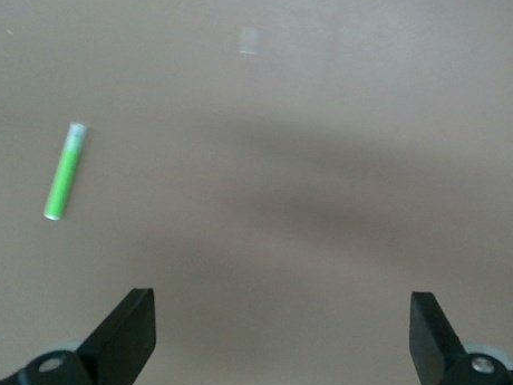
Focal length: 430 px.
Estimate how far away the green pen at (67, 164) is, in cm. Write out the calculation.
Actual size ≈ 13.6 cm
Edge pixels: (51, 220), (79, 123)
Size in the image = √((79 − 51)² + (220 − 123)²) = 101 px
Distance = focal length × actual size / size in the image = 430 × 13.6 / 101 = 57.9 cm
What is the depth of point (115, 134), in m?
0.54
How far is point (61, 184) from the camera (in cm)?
55.2
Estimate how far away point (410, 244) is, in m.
0.53
